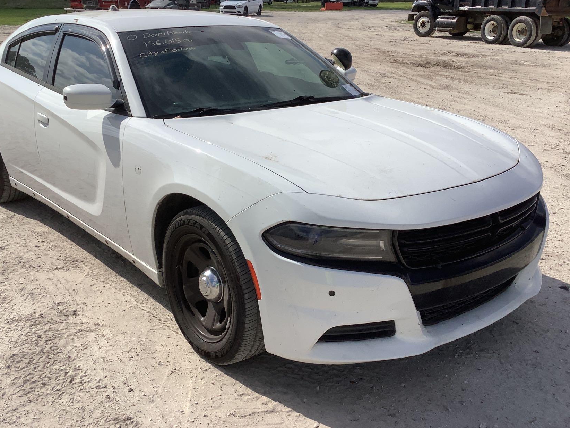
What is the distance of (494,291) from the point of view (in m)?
2.95

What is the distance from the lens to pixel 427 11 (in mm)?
23814

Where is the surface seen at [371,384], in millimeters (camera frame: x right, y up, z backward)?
(422, -826, -2884)

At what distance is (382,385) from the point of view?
2.88m

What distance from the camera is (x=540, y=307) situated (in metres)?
3.57

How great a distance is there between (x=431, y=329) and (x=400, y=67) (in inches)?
499

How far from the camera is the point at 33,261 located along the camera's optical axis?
13.5 ft

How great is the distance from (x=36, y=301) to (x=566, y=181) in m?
5.01

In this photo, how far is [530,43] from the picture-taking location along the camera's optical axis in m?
19.7

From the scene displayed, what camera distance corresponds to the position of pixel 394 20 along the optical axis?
38.0 m

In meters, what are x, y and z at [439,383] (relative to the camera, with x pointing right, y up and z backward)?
(0.75, -0.82, -2.88)

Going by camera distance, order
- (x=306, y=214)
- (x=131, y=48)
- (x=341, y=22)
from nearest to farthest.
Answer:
(x=306, y=214) → (x=131, y=48) → (x=341, y=22)

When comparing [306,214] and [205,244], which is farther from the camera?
[205,244]

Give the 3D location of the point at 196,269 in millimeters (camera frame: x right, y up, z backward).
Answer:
(-458, -285, -3028)

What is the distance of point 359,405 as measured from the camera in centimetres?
273

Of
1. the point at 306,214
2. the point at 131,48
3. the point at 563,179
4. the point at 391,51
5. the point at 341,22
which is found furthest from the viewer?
the point at 341,22

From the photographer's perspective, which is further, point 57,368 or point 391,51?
point 391,51

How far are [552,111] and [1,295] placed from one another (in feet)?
28.8

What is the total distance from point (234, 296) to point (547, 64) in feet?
50.6

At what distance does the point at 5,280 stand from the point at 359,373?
239 cm

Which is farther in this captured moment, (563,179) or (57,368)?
(563,179)

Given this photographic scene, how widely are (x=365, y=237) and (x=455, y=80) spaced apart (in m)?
11.2

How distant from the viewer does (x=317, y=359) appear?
2.51 meters
